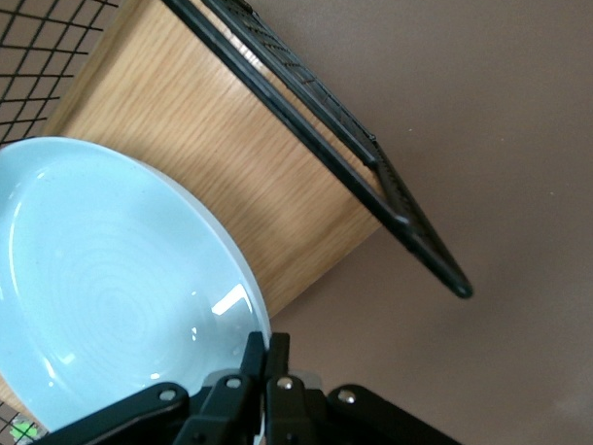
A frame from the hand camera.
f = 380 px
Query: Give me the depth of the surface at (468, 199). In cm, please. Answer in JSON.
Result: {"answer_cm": 33.7}
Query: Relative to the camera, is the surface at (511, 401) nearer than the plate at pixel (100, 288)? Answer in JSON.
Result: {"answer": false}
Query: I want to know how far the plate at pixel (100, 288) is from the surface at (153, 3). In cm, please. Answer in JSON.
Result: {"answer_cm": 13.8}
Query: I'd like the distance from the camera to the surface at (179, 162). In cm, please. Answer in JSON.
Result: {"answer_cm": 18.2}
